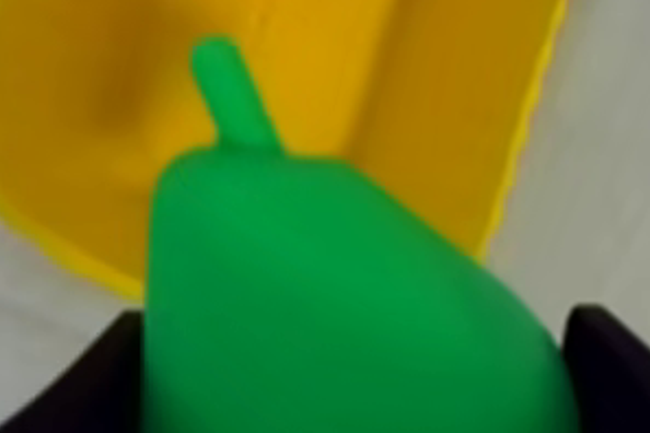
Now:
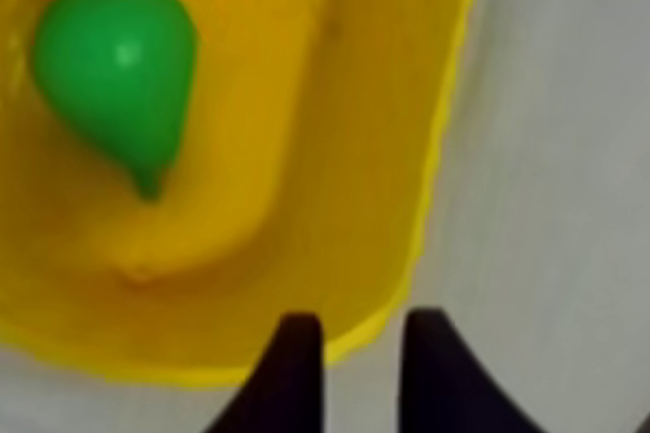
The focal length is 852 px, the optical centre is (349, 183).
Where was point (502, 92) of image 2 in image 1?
[576, 57]
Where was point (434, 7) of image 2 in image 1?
out of view
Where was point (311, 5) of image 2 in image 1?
out of view
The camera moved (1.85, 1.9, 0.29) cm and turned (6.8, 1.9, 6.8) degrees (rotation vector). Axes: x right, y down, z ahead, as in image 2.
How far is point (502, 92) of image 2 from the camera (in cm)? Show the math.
In image 1: (576, 57)
Lens distortion: too large to triangulate
Depth by eye ≈ 40.9 cm
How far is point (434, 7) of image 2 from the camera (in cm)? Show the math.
In image 1: out of view, so can't triangulate
Depth by eye ≈ 30.7 cm
